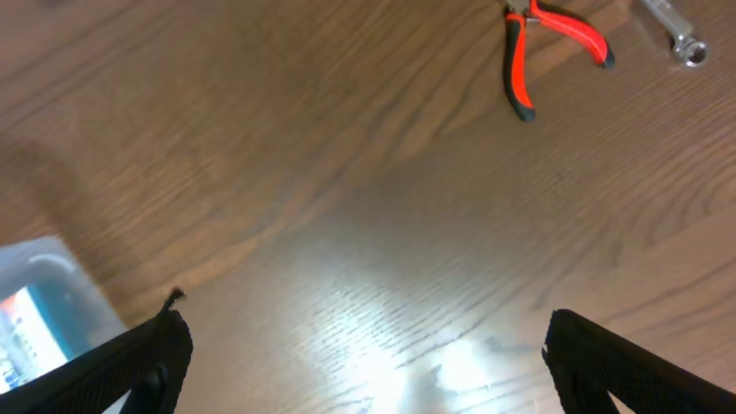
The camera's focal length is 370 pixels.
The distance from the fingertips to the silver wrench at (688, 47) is 347 millimetres.
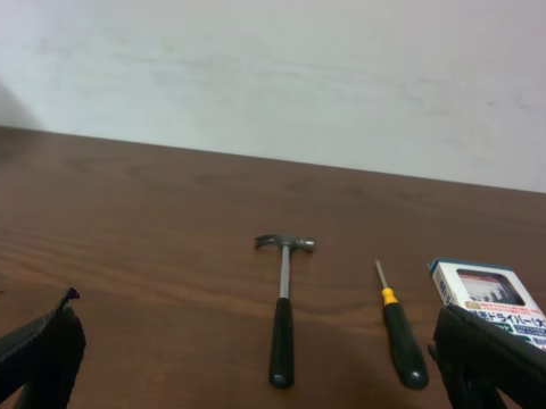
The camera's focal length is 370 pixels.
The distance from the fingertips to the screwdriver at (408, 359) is 237 millimetres.
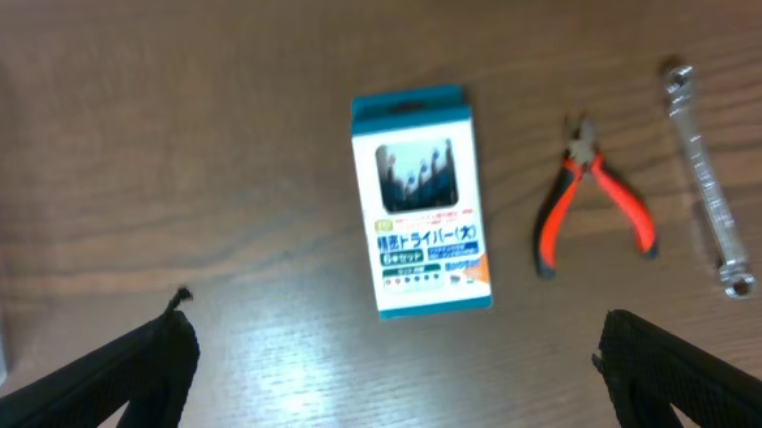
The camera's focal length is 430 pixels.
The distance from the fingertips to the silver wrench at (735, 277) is 303 millimetres.
